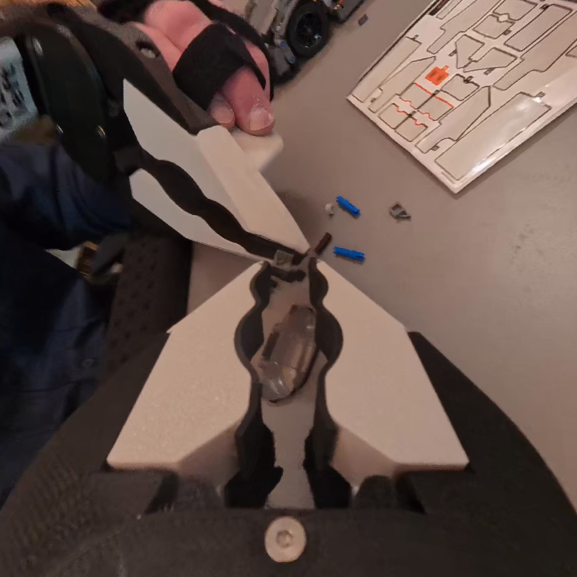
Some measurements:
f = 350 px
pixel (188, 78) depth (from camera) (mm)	151
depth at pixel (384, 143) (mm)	258
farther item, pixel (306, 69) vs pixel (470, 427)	pixel (306, 69)
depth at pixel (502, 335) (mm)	161
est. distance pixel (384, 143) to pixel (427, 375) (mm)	220
